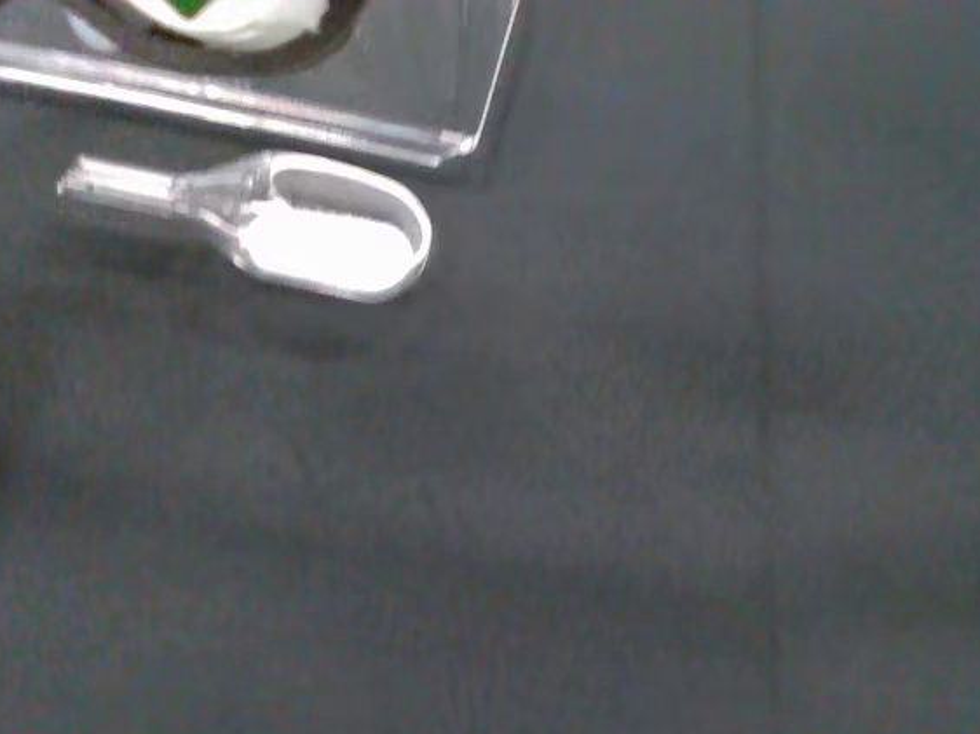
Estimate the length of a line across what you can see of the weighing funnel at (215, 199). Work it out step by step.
True span ≈ 10.8 cm
Edges: (72, 165), (430, 251)
Apparent span = √((430 - 72)² + (251 - 165)²) = 368 px
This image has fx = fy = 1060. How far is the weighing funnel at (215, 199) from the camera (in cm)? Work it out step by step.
Distance from the camera = focal length · true span / apparent span = 1060 · 10.8 / 368 = 31.1 cm
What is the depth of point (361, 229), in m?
0.30
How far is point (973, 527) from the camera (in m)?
0.29
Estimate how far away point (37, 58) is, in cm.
33.1
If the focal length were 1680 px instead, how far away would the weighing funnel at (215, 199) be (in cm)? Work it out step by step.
Distance from the camera = focal length · true span / apparent span = 1680 · 10.8 / 368 = 49.3 cm
